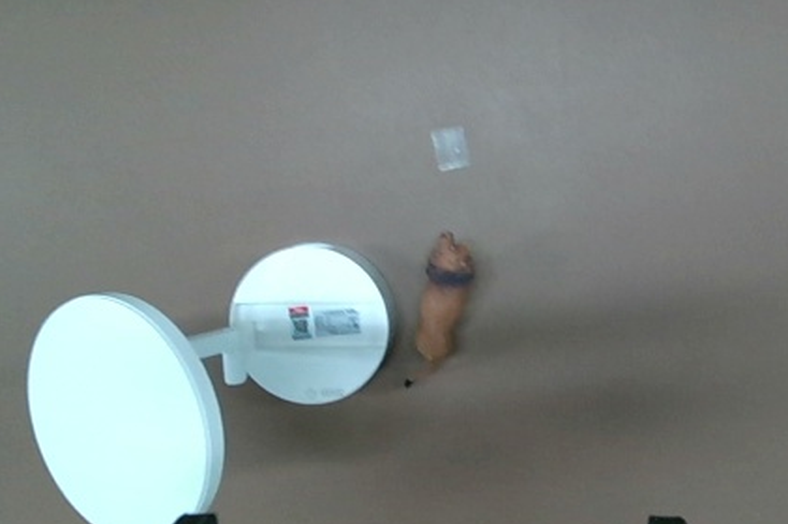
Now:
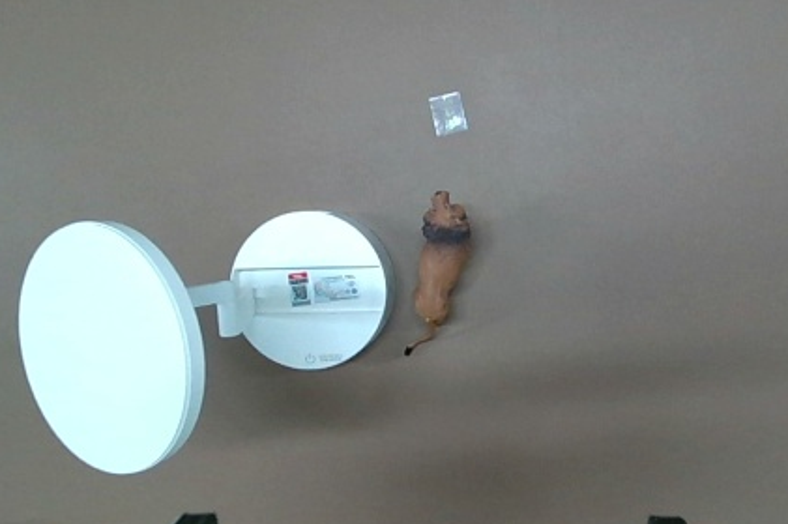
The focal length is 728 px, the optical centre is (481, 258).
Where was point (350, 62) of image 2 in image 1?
[353, 94]
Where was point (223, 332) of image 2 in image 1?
[229, 380]
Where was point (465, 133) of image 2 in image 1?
[467, 168]
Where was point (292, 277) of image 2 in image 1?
[293, 311]
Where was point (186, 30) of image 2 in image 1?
[184, 57]
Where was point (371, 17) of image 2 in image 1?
[374, 49]
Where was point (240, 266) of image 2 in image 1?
[240, 300]
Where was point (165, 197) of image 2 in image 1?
[163, 226]
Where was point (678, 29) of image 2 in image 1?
[682, 67]
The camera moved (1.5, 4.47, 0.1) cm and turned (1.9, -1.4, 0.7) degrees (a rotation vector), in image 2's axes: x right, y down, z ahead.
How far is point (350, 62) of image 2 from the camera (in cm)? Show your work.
Match in image 1: (353, 94)
Lens distortion: small
Corrected for the turn = (353, 94) rotated by (-1.9, 1.4, -0.7) degrees = (370, 121)
Parallax in y = 121 - 62 = 59 px
Pixels from centre = 121 - 258 = -137 px
Depth = (focal length · move down - pixels from centre · move ahead) / parallax = (728 · 4.47 - (-137) · 0.1) / 59 = (3254.16 - (-13.7)) / 59 = 3267.86 / 59 = 55.4 cm
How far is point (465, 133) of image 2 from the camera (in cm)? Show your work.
Match in image 1: (467, 168)
Lens distortion: small
Corrected for the turn = (467, 168) rotated by (-1.9, 1.4, -0.7) degrees = (484, 193)
Parallax in y = 193 - 133 = 60 px
Pixels from centre = 193 - 258 = -65 px
Depth = (focal length · move down - pixels from centre · move ahead) / parallax = (728 · 4.47 - (-65) · 0.1) / 60 = (3254.16 - (-6.5)) / 60 = 3260.66 / 60 = 54.3 cm
